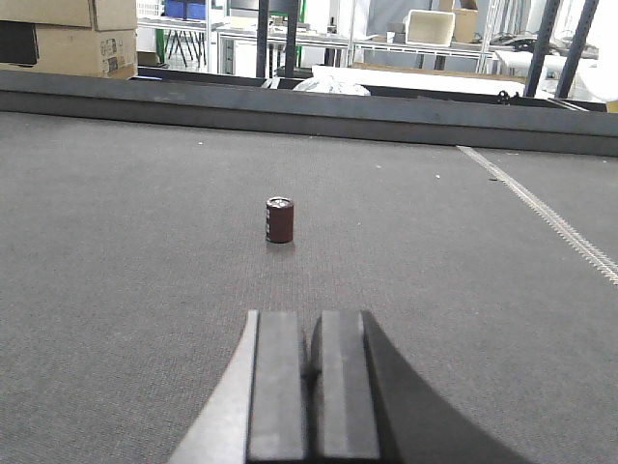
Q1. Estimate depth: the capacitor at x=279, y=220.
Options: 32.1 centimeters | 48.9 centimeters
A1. 48.9 centimeters

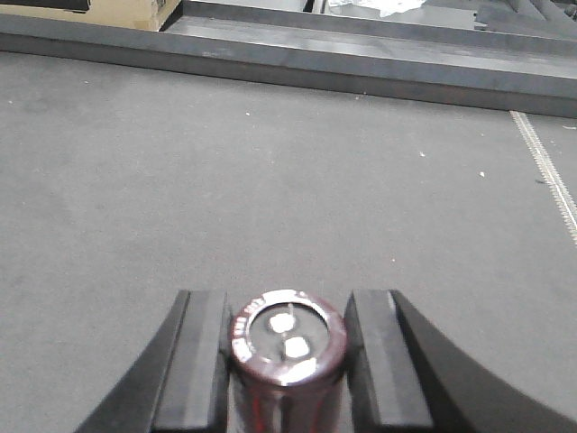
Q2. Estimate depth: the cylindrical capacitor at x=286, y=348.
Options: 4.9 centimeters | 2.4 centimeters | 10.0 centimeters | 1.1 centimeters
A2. 10.0 centimeters

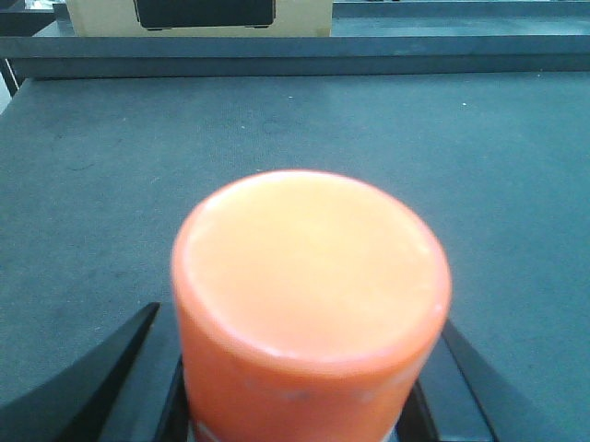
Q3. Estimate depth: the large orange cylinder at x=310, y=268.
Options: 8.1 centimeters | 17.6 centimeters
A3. 8.1 centimeters

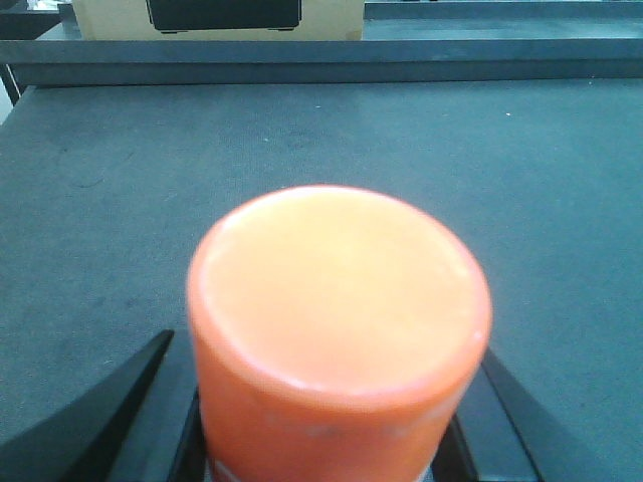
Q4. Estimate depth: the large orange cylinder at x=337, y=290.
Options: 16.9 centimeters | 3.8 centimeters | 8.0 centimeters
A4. 8.0 centimeters

